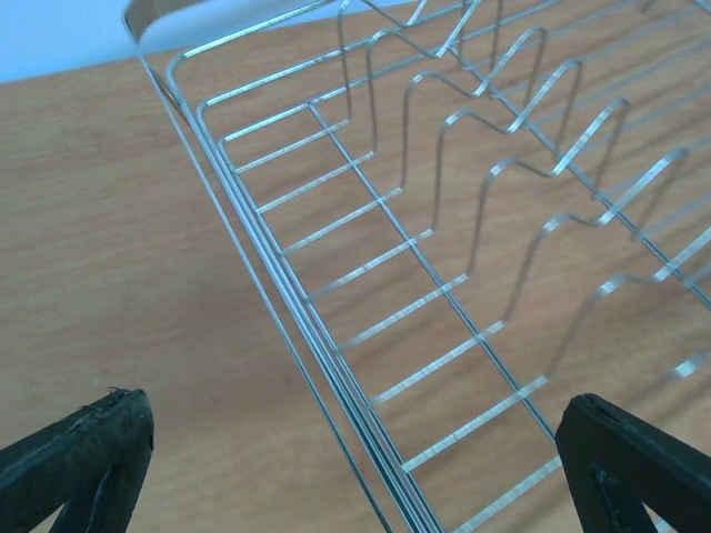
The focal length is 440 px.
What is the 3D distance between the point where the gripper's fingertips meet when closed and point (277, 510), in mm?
136

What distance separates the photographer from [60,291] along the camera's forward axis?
0.813ft

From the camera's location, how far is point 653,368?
227 mm

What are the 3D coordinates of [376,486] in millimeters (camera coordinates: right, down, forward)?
(11, 105, 203)

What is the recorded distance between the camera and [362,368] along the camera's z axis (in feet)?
0.747

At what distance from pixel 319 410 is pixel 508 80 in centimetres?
26.7

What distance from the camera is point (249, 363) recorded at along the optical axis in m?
0.229

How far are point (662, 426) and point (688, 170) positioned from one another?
171mm

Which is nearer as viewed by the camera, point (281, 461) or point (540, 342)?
point (281, 461)

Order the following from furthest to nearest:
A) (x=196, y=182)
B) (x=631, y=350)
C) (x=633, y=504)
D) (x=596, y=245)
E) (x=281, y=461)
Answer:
(x=196, y=182) → (x=596, y=245) → (x=631, y=350) → (x=281, y=461) → (x=633, y=504)

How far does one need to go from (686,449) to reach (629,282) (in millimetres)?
211

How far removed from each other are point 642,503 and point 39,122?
15.07 inches

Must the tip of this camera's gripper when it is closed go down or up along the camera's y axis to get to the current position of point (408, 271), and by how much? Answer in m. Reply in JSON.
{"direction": "up", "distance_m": 0.029}

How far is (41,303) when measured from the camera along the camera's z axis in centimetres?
24.5

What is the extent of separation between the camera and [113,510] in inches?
3.20

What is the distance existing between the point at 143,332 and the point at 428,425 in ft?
0.522

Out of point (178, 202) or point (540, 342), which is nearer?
point (540, 342)

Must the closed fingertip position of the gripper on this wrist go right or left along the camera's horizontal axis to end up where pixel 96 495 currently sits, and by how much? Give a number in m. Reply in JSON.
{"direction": "left", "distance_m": 0.049}

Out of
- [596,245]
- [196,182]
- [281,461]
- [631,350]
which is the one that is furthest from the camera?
[196,182]

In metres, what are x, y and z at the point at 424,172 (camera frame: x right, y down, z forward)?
(0.048, -0.059, 0.283)

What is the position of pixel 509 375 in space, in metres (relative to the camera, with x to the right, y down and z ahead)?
(0.082, 0.058, 0.225)

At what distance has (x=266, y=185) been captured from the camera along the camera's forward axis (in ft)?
0.916

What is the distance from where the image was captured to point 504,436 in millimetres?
212

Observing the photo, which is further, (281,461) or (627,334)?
(627,334)

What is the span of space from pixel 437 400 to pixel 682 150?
0.233m

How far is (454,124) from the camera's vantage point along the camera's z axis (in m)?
0.300

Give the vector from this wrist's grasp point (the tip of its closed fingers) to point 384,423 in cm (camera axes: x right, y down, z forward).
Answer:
(1.6, 4.6, 12.0)
